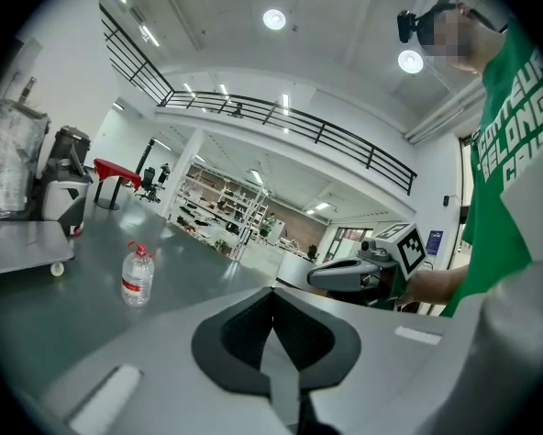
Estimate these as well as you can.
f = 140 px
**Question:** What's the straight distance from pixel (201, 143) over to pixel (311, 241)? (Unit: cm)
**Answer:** 660.7

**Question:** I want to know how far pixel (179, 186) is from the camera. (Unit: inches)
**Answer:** 119.0

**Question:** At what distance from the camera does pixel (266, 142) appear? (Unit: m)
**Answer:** 2.661

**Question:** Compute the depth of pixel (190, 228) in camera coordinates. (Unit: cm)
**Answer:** 335.6

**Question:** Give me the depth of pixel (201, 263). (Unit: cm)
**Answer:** 202.4

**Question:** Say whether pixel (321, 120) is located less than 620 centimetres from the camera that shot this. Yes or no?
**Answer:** Yes

